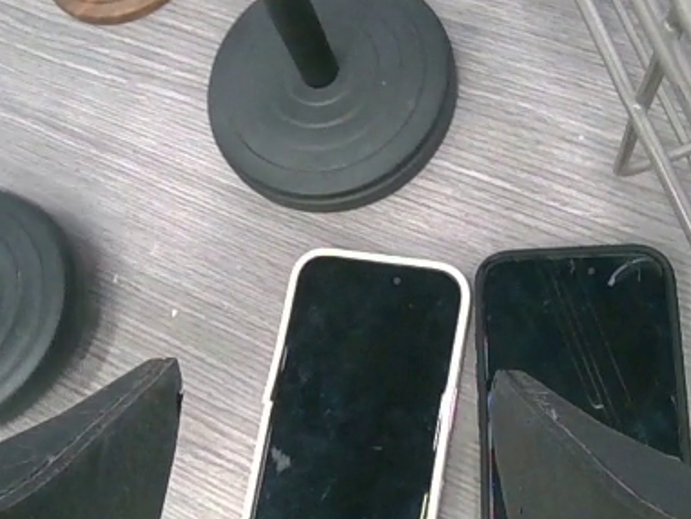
Prompt: Give the depth of the point at (191, 95) relative to the camera. [centimetres] Reply in plain English.
Response: Around 34.2 centimeters.

Prompt: Give the depth of the point at (637, 509) relative to the camera. [centimetres] Reply in plain English.
Response: Around 7.4 centimeters.

Prompt: Give the depth of the black-cased phone at (583, 322) relative to the camera. [centimetres] Reply in plain English.
Response: Around 26.9 centimeters.

Prompt: Give the depth of the point at (167, 349) relative to the camera. [centimetres] Reply in plain English.
Response: Around 31.4 centimeters.

Prompt: Give the depth of the white-cased phone at (352, 436) relative to the camera. [centimetres] Reply in plain English.
Response: Around 27.6 centimeters.

